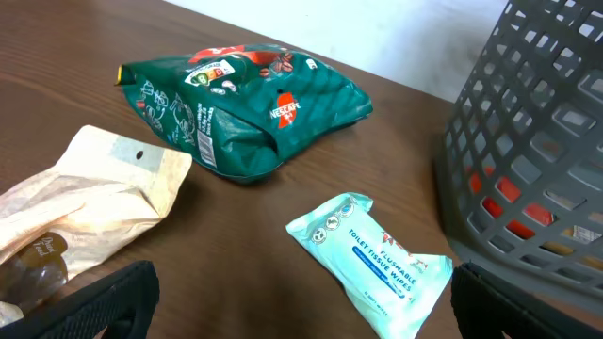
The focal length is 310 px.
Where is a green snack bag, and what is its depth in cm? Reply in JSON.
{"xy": [239, 103], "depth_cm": 27.6}
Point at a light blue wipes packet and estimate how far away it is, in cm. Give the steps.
Location: (394, 281)
Edge pixels: (329, 199), (428, 313)
Size in pixels = sqrt((428 - 329)^2 + (313 - 199)^2) = 151 px
Physical size ≈ 11.6 cm
Distance = focal length * physical size / size in pixels = 310 * 11.6 / 151 = 23.8 cm
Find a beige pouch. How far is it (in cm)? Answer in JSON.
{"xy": [82, 207], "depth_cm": 19.2}
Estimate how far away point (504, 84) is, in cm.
27.2
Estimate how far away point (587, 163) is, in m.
0.192
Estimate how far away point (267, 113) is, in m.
0.310
